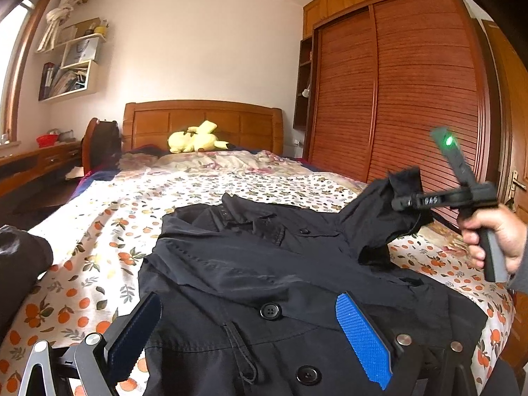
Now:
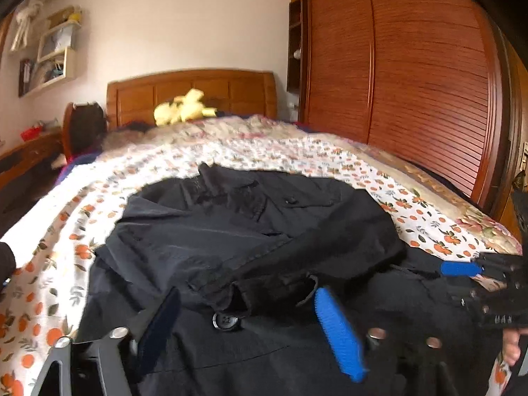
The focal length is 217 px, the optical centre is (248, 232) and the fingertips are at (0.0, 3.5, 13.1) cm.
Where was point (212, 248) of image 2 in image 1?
[248, 263]
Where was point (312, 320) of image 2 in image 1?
[333, 313]
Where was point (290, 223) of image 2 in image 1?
[306, 248]
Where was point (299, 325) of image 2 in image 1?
[323, 314]
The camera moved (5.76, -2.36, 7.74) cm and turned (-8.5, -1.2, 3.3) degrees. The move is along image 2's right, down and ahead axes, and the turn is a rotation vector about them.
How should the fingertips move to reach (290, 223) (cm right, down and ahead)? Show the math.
Same point in image 1: (306, 248)
Lens distortion: too large to triangulate
Depth: about 35.4 cm
Right of the camera: about 7.1 cm
Down from the camera: about -1.6 cm
Offset = (right, down, depth) - fingertips = (7.1, -1.6, 35.4) - (0.0, 3.5, 13.1) = (7.1, -5.1, 22.3) cm
Between the fingers? no
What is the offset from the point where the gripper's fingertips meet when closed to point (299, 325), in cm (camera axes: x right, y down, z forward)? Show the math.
Same point in image 1: (323, 314)
Lens distortion: significant, but it mostly cancels in the depth
Corrected for the turn = (323, 314) rotated by (8.5, 1.2, -3.3) degrees = (328, 275)
Disparity in y = 275 - 325 = -50 px
Pixels from centre = 275 - 232 = 43 px
Depth = (focal length * move down - pixels from centre * move ahead) / disparity = (217 * (-2.36) - 43 * 7.74) / (-50) = (-512.12 - 332.82) / (-50) = -844.94 / (-50) = 16.9 cm
Right of the camera: about 4.4 cm
Down from the camera: about 7.9 cm
Offset = (right, down, depth) - fingertips = (4.4, 7.9, 16.9) - (0.0, 3.5, 13.1) = (4.4, 4.4, 3.8) cm
Between the fingers? no
